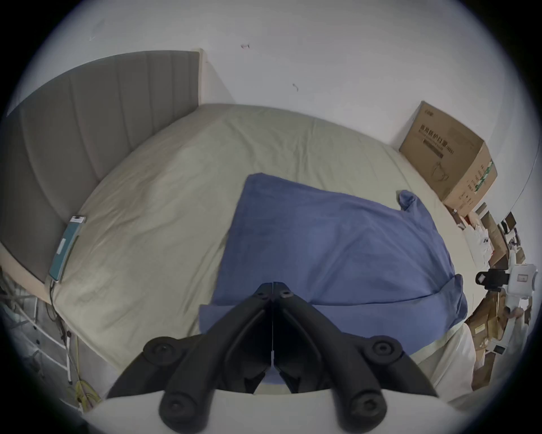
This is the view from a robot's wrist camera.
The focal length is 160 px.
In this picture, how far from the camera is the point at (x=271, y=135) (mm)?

About 528mm.

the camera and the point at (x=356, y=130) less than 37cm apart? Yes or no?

no

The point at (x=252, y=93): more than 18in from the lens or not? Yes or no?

yes

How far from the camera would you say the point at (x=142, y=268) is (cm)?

The point at (x=142, y=268) sits about 18.5cm away.

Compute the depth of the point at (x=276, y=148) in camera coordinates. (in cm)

Roughly 46.3cm.

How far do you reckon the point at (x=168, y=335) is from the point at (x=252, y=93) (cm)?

approx 111.2cm

